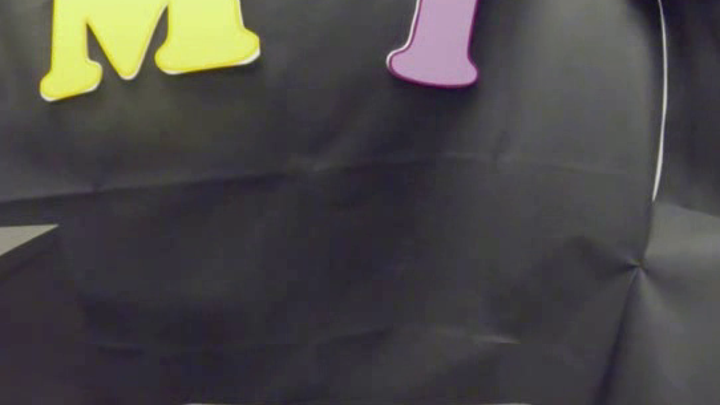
When the booth at (351, 235) and the surface at (186, 41) are compared by distance to the camera, the closer is the surface at (186, 41).
The camera is separated from the surface at (134, 247) by 25.4 in.
The distance from the camera to the surface at (183, 282) is 26.5 in.
The surface at (8, 225) appears at a camera distance of 23.5 in.
